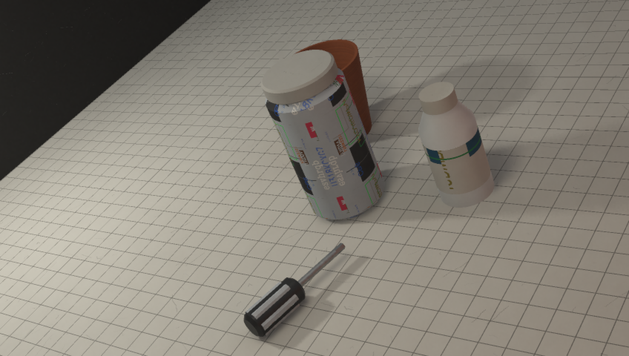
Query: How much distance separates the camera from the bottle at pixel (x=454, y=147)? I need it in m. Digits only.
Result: 0.720
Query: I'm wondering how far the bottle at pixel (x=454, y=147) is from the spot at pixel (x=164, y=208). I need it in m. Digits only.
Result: 0.353
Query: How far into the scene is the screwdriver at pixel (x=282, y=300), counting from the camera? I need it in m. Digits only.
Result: 0.708
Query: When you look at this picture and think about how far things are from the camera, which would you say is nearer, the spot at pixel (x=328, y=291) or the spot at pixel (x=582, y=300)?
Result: spot at pixel (x=582, y=300)
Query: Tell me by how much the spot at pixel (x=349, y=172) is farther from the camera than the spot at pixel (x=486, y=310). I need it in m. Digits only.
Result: 0.120
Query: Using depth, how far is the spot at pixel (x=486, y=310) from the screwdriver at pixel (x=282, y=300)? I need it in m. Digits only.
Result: 0.166
